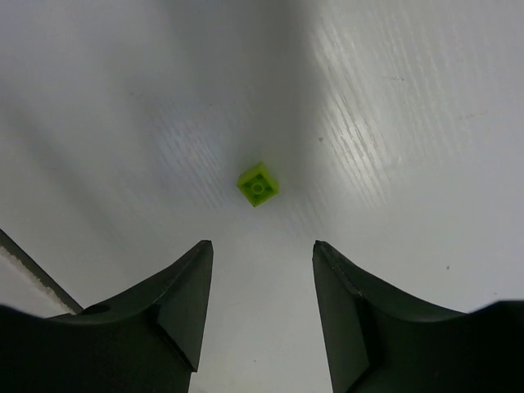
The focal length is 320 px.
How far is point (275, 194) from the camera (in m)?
0.168
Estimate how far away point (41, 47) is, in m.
0.149
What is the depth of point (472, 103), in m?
0.155
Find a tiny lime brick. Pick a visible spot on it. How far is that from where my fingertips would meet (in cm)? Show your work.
Where the fingertips would meet: pixel (261, 247), depth ≈ 14.9 cm
Tiny lime brick: pixel (257, 184), depth ≈ 16.6 cm
Forward = object depth - fingertip depth = 16.6 - 14.9 = 1.7 cm
Right of the fingertips ≈ -0.3 cm
Down from the fingertips ≈ -3.0 cm
Total distance = √(forward² + right² + down²) = √(1.7² + (-0.3)² + (-3.0)²) = 3.5 cm
